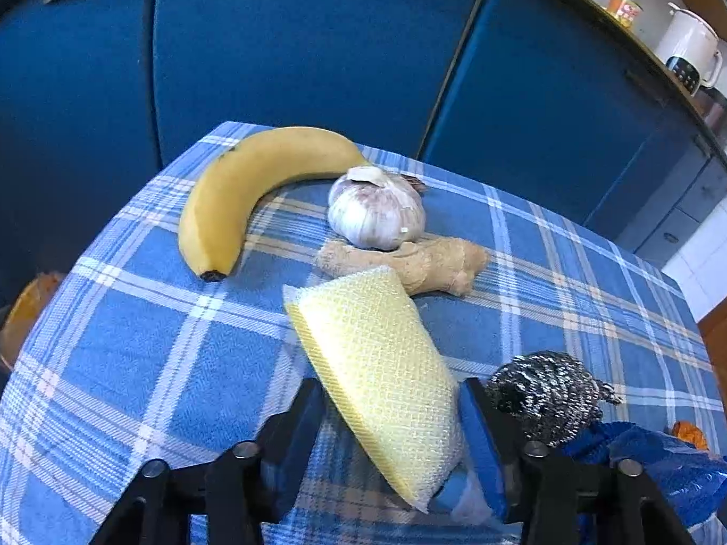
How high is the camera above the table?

It's 12.8 cm up.

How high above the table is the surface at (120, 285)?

Its height is 0.0 cm.

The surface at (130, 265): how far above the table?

It's 0.0 cm up.

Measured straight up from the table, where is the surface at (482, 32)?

It's 12.0 cm up.

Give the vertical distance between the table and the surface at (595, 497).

It's 6.5 cm up.

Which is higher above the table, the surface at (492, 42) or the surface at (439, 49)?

It's the surface at (492, 42).

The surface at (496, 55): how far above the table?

Its height is 9.5 cm.

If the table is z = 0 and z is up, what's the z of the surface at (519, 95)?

It's 4.9 cm up.

